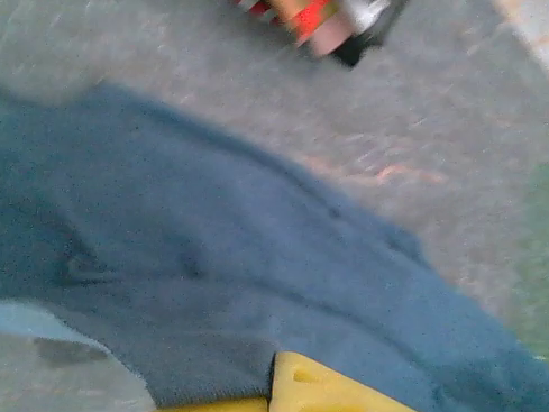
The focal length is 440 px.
**Question:** Compare point (213, 95) with point (80, 3): which one is closer to the camera?
**Answer:** Point (80, 3)

**Question:** Say the depth of the blue shirt located at (247, 272). Answer in millimetres. A rough figure will do.
**Answer:** 305 mm

**Question:** What depth would a depth sensor at the camera report for point (42, 255)? Answer in millimetres. A rough figure will do.
**Answer:** 235 mm

